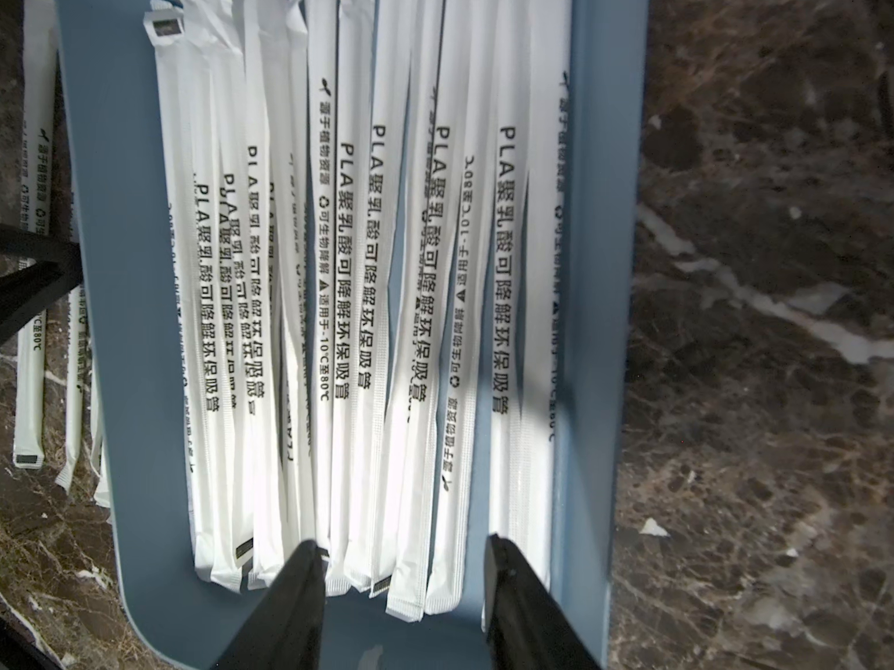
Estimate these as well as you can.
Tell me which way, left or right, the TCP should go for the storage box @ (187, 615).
With the gripper as reference, the storage box @ (187, 615) sits to the left.
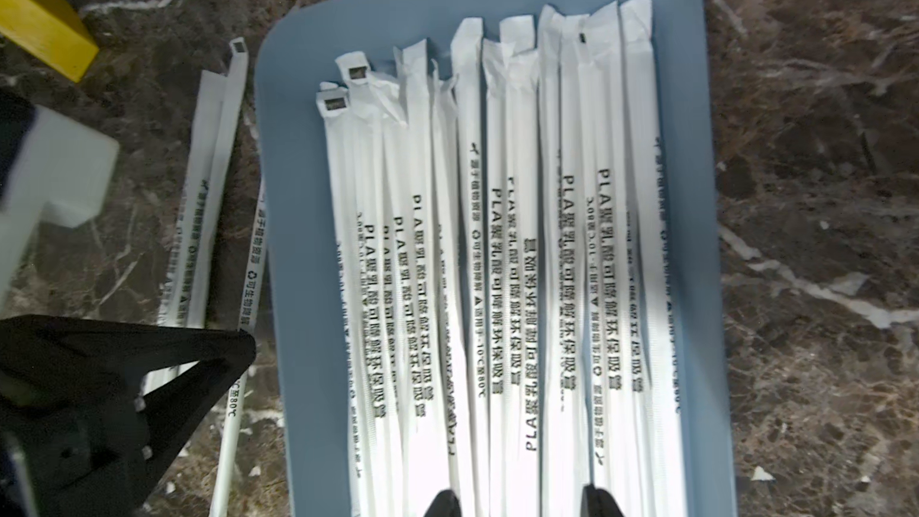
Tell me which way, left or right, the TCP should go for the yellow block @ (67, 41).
With the gripper as reference, the yellow block @ (67, 41) sits to the left.
